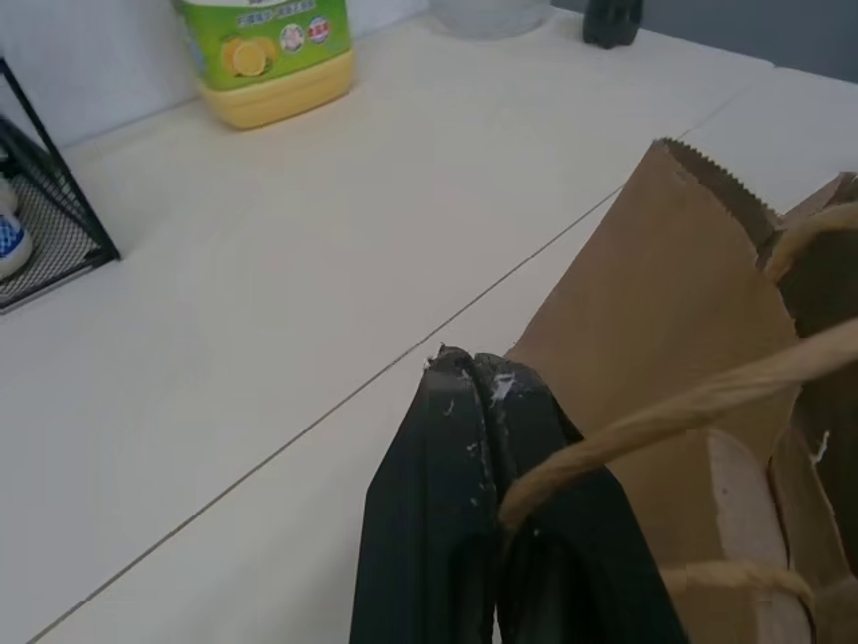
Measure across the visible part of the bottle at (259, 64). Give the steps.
Actual size ≈ 14.7 cm
Edges: (196, 64), (351, 64)
Size in the image = 351 − 196 = 155 px
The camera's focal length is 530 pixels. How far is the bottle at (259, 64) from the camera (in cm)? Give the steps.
Distance = focal length × actual size / size in the image = 530 × 14.7 / 155 = 50.3 cm
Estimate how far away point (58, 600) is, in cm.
22.4
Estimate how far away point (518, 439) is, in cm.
6.5
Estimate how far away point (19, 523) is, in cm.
24.8
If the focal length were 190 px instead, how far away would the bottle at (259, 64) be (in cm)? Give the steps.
Distance = focal length × actual size / size in the image = 190 × 14.7 / 155 = 18.0 cm
